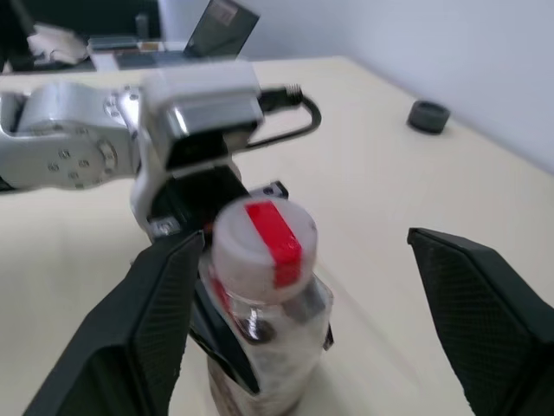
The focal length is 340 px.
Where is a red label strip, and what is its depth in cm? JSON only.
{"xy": [286, 249], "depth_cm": 11.9}
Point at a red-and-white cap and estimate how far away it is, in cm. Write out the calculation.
Position in the image: (264, 249)
Opposite edges: (213, 246), (315, 254)
Size in the image = sqrt((315 - 213)^2 + (254 - 246)^2) = 102 px
True size ≈ 3.7 cm
Distance = focal length * true size / size in the image = 340 * 3.7 / 102 = 12.3 cm
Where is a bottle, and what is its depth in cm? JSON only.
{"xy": [262, 285], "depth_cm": 12.2}
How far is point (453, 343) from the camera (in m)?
0.079
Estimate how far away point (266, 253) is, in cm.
11.8
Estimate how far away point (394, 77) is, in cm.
75.7
